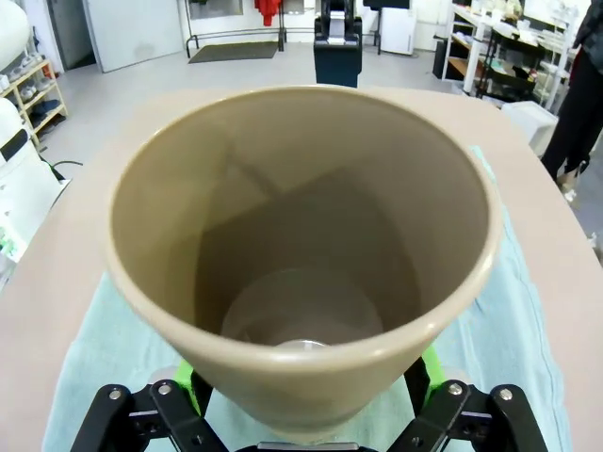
[INFO] depth difference (the spot at pixel (76, 40) farther than the spot at pixel (551, 36)) (cm): 176
[INFO] estimated depth of the spot at pixel (276, 59) (cm): 304
[INFO] depth reading for the spot at pixel (470, 408) (cm): 8
[INFO] d_depth(the spot at pixel (64, 43), the spot at pixel (8, 260)) (cm): 302
[INFO] true distance the spot at pixel (551, 36) to the spot at pixel (276, 59) (cm): 256
[INFO] the spot at pixel (514, 59) depth from viewpoint (cm): 198
[INFO] the spot at pixel (514, 59) to the spot at pixel (64, 43) dist (cm): 539
[INFO] range the spot at pixel (76, 40) to the spot at pixel (8, 260) (cm): 517
